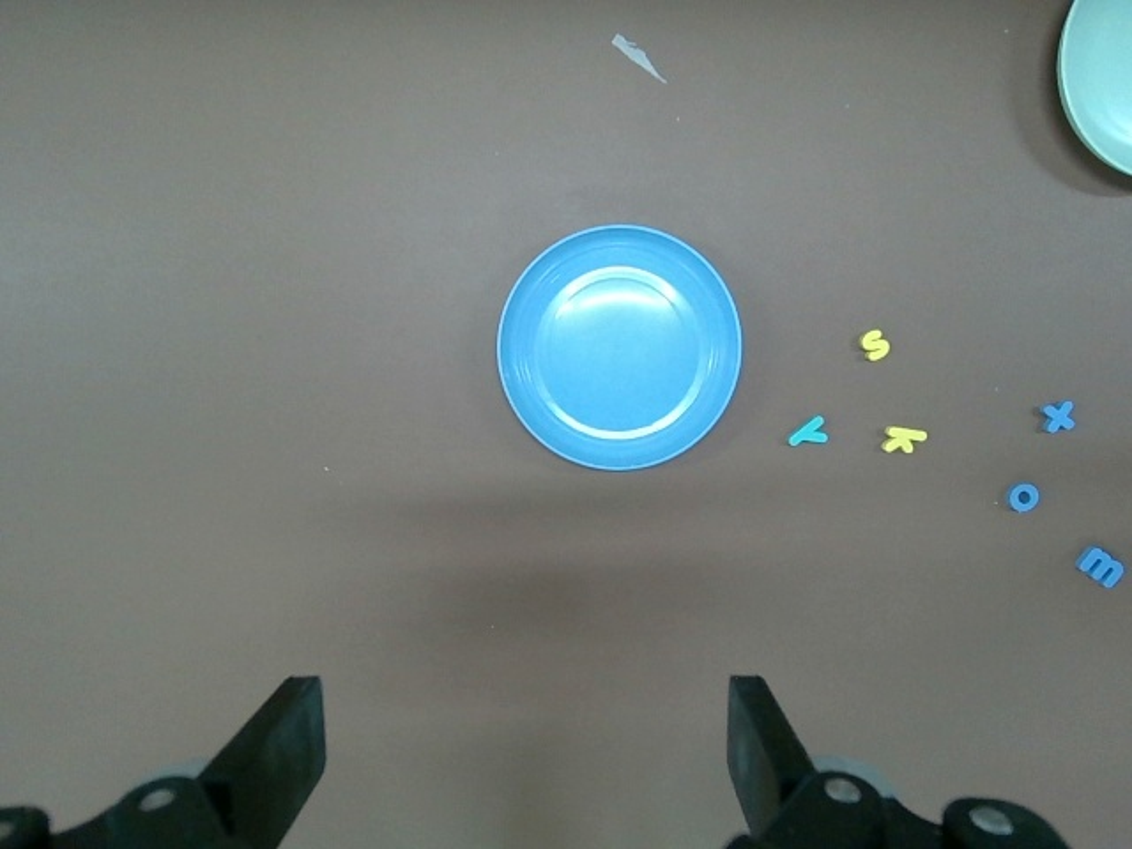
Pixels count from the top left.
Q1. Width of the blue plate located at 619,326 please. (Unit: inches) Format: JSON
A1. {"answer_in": 7.7}

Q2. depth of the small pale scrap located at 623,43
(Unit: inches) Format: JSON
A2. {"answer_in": 21.6}

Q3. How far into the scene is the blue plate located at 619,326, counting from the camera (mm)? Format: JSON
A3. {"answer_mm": 571}

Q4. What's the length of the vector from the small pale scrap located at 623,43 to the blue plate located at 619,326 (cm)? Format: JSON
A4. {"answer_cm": 22.7}

